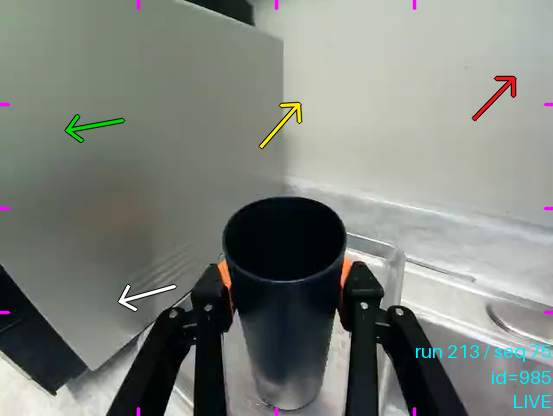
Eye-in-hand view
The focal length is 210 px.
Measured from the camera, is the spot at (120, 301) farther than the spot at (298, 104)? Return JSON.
{"answer": false}
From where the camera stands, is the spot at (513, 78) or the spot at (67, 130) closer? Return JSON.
{"answer": "spot at (67, 130)"}
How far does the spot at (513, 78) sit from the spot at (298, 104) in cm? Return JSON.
{"answer_cm": 30.2}
